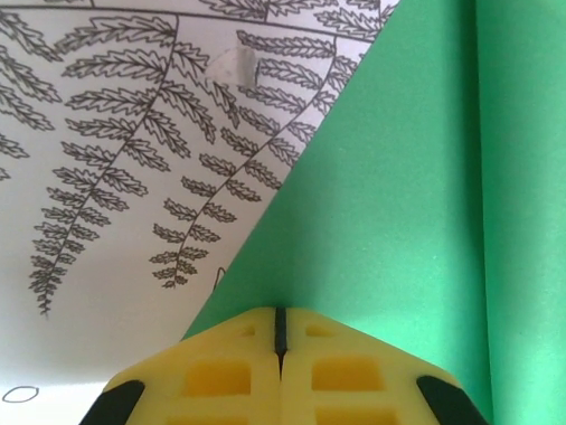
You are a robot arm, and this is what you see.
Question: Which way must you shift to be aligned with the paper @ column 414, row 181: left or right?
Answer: For the paper @ column 414, row 181, it's right.

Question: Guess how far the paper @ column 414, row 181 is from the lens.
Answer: The camera is 0.084 meters from the paper @ column 414, row 181.

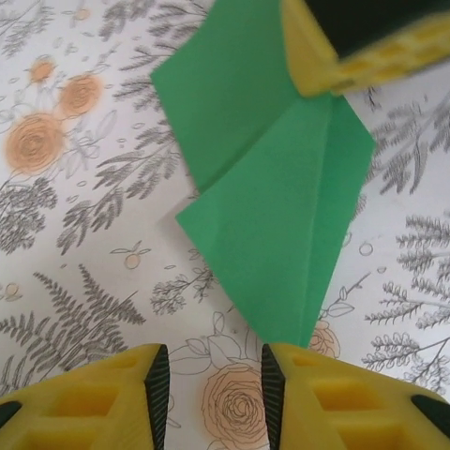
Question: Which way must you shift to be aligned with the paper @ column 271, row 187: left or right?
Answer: For the paper @ column 271, row 187, it's right.

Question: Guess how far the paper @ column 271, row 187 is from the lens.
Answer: The camera is 0.154 meters from the paper @ column 271, row 187.

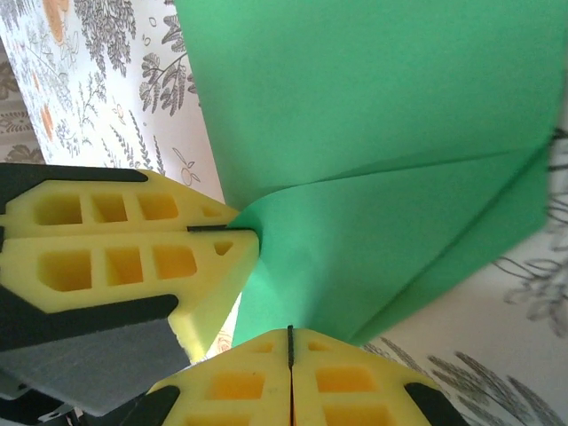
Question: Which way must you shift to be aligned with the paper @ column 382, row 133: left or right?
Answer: For the paper @ column 382, row 133, it's right.

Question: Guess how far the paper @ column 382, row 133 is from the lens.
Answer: The camera is 0.067 meters from the paper @ column 382, row 133.

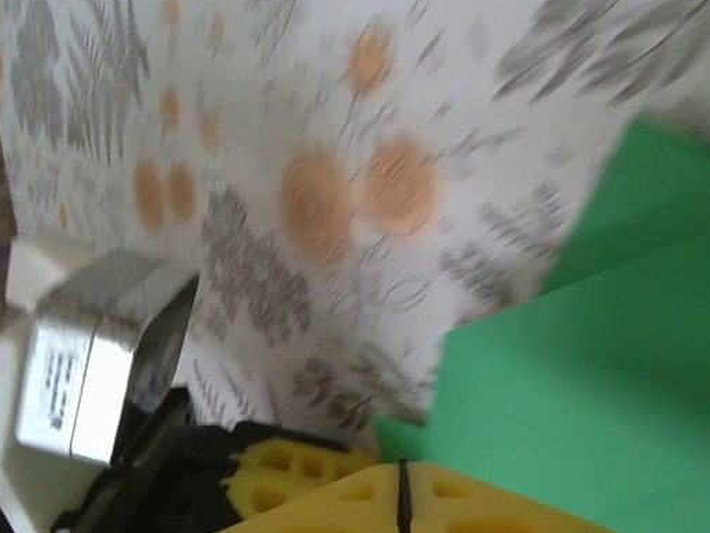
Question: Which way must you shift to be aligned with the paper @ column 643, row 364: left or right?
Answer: For the paper @ column 643, row 364, it's right.

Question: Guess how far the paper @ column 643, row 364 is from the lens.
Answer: The camera is 0.113 meters from the paper @ column 643, row 364.

